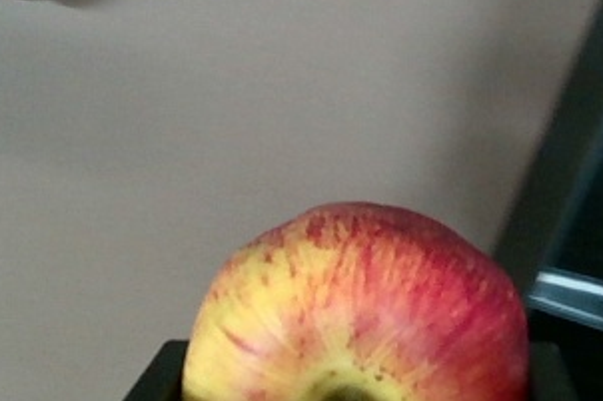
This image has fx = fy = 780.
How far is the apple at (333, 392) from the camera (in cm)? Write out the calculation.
Real span ≈ 6.1 cm
Endpoints: (184, 392), (526, 392)
Span in the image = 526 − 184 = 342 px
Depth = focal length × real span / span in the image = 780 × 6.1 / 342 = 13.9 cm
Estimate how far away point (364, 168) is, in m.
0.435
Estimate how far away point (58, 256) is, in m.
0.439
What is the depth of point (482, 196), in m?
0.443
